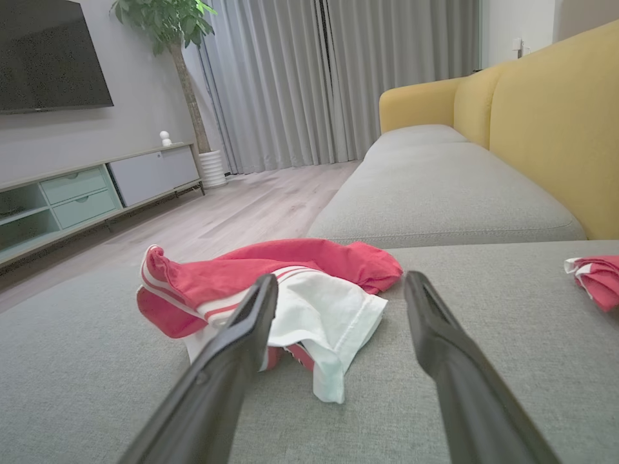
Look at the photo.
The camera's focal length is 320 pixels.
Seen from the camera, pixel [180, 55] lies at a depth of 3.20 metres.
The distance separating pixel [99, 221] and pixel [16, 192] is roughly 0.43 metres.
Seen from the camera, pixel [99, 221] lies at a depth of 2.17 metres.
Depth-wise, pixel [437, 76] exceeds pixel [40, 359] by 2.87 metres.
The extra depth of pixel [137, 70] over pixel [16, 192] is 1.14 metres.
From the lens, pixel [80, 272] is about 1.74 metres away.
